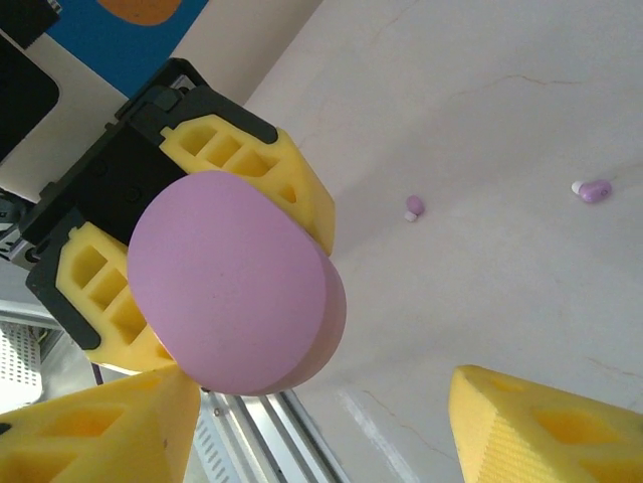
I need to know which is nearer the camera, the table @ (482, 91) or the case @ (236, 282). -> the case
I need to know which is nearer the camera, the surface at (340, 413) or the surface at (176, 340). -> the surface at (176, 340)
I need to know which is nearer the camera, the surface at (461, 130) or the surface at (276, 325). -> the surface at (276, 325)
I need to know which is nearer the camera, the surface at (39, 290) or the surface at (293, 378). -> the surface at (293, 378)
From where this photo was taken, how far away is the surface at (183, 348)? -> 85 mm
